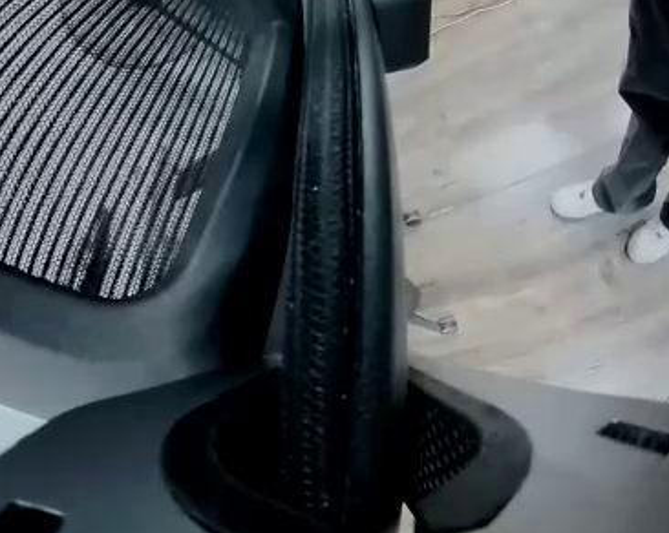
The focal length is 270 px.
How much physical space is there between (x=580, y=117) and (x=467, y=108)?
54.0cm

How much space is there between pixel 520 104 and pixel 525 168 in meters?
0.342

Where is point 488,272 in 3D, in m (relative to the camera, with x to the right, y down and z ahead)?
(0.627, 0.041, 1.046)

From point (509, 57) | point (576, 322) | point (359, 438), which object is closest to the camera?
point (359, 438)

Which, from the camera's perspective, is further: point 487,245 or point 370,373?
point 487,245

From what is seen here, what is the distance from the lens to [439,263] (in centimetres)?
117.1

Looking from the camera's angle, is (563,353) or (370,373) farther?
(563,353)

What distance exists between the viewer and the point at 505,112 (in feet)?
3.399

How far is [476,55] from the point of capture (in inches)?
44.53

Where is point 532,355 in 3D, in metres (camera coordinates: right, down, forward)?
(0.754, 0.367, 0.931)

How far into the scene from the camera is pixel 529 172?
0.967 m

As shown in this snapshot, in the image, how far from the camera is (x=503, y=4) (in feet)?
3.386

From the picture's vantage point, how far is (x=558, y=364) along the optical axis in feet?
2.869

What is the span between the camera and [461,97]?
117.3 centimetres

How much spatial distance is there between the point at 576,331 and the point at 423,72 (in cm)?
152.7

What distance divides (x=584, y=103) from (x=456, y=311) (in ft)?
3.603

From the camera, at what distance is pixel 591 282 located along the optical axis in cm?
81.9

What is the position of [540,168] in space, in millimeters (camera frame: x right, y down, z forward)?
(863, -378, 940)

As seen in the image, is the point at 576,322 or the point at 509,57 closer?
the point at 576,322

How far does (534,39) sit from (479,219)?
3.511 ft

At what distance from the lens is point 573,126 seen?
0.854m

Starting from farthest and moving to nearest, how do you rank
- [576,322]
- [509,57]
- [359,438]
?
[509,57], [576,322], [359,438]

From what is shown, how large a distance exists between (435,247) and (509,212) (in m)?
0.346
